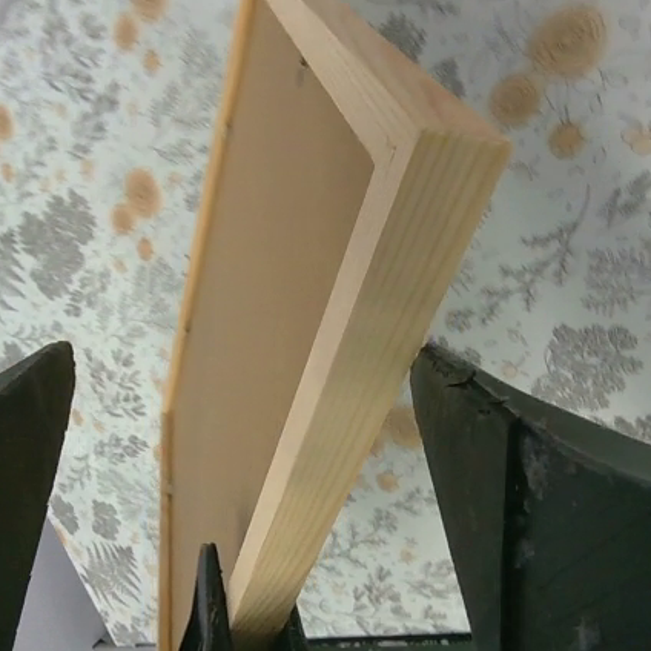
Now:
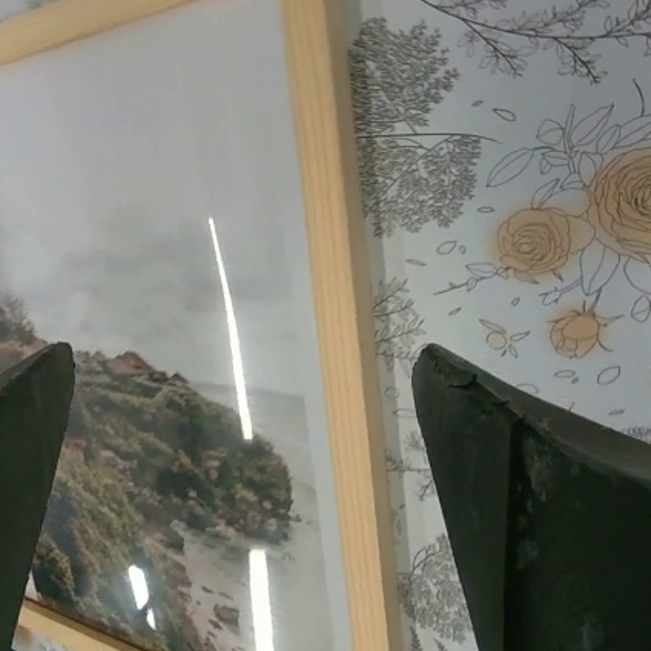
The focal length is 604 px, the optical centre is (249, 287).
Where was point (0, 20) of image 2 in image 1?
[137, 143]
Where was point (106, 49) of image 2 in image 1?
[210, 125]
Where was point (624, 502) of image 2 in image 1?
on the gripper
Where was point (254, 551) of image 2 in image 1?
hidden
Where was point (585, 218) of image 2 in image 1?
[535, 70]
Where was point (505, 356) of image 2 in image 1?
[533, 179]
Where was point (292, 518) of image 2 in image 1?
hidden
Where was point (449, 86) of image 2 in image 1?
[422, 39]
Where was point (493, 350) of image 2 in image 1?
[524, 179]
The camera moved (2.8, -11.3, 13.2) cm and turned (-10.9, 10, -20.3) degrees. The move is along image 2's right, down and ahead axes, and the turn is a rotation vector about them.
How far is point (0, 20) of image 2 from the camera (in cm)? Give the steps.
Same point in image 1: (137, 143)
Lens distortion: small
With the camera's turn undone = (137, 143) rotated by (10.9, -10, 20.3) degrees = (99, -48)
Disparity in x = 99 - 0 = 99 px
Pixels from centre = 99 - 249 = -150 px
Depth = (focal length * move right - pixels from centre * move ahead) / disparity = (604 * 2.8 - (-150) * 13.2) / 99 = (1691.2 - (-1980)) / 99 = 3671.2 / 99 = 37.1 cm
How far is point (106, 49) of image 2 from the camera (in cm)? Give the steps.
Same point in image 1: (210, 125)
Lens distortion: small
With the camera's turn undone = (210, 125) rotated by (10.9, -10, 20.3) degrees = (183, -32)
Disparity in y = -32 - 49 = -81 px
Pixels from centre = -32 - 287 = -319 px
Depth = (focal length * move down - pixels from centre * move ahead) / disparity = (604 * (-11.3) - (-319) * 13.2) / (-81) = (-6825.2 - (-4210.8)) / (-81) = -2614.4 / (-81) = 32.3 cm
